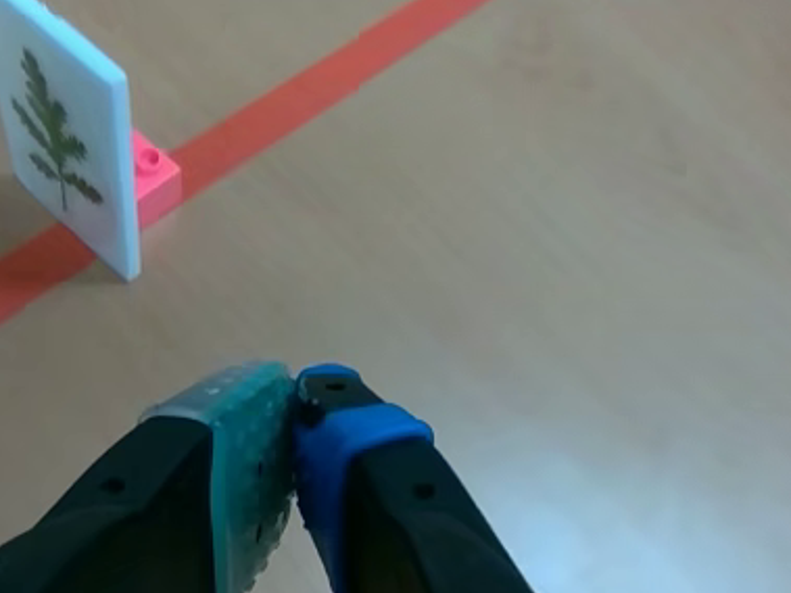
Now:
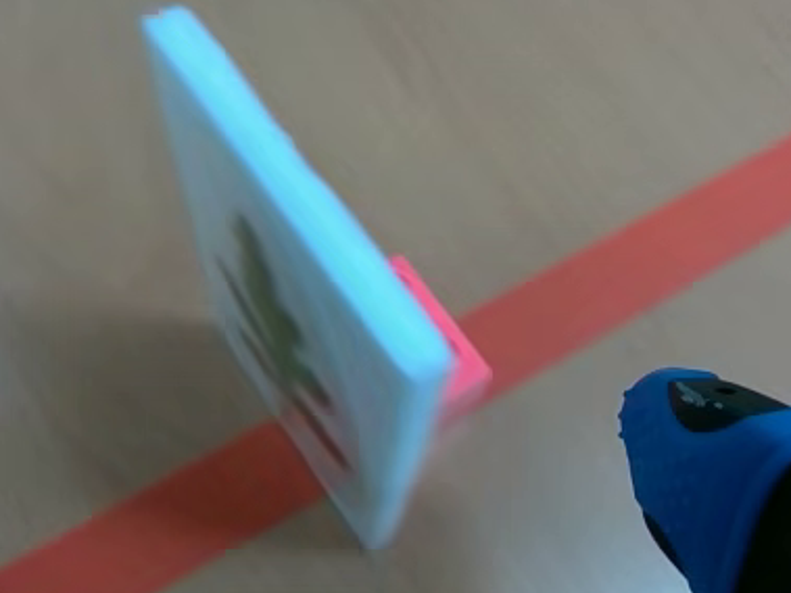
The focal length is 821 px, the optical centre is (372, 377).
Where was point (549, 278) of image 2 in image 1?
[218, 130]
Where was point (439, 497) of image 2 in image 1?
[167, 251]
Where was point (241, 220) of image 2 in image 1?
[25, 53]
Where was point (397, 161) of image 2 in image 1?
hidden
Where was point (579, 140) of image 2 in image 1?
[227, 51]
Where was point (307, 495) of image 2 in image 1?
[86, 259]
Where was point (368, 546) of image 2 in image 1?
[127, 278]
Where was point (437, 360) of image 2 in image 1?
[121, 75]
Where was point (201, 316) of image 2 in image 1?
[0, 169]
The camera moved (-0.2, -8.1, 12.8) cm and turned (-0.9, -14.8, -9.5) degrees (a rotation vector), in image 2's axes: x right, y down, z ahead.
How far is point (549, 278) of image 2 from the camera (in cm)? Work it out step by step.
Same point in image 1: (218, 130)
Lens distortion: small
Corrected for the turn = (218, 130) rotated by (0.9, 14.8, 9.5) degrees = (474, 114)
Parallax in y = 114 − 278 = -164 px
Pixels from centre = 114 − 377 = -263 px
Depth = (focal length × move down − pixels from centre × move ahead) ÷ parallax = (821 × (-8.1) − (-263) × 12.8) ÷ (-164) = (-6650.1 − (-3366.4)) ÷ (-164) = -3283.7 ÷ (-164) = 20.0 cm
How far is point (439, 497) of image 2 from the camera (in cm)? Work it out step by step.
Same point in image 1: (167, 251)
Lens distortion: small
Corrected for the turn = (167, 251) rotated by (0.9, 14.8, 9.5) degrees = (406, 227)
Parallax in y = 227 − 497 = -270 px
Pixels from centre = 227 − 377 = -150 px
Depth = (focal length × move down − pixels from centre × move ahead) ÷ parallax = (821 × (-8.1) − (-150) × 12.8) ÷ (-270) = (-6650.1 − (-1920)) ÷ (-270) = -4730.1 ÷ (-270) = 17.5 cm
